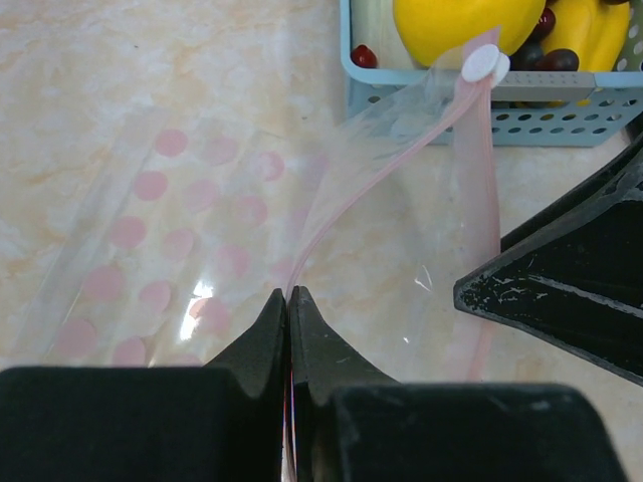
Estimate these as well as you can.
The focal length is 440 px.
**From the camera, how far is the surface at <73, 186>? Use centimeters. Number only.**
31.7

**From the camera, how far is the surface at <608, 337>? Use centimeters. Number only.**
15.0

**From the camera, how far is the surface at <445, 203>? Use centimeters. Number only.**
31.9

**From the camera, how far is the surface at <195, 171>? Use centimeters. Number only.**
32.4

**From the camera, how far is the surface at <543, 191>? Use centimeters. Number only.**
32.4

**From the camera, how far is the surface at <219, 134>? Use centimeters. Number only.**
33.7

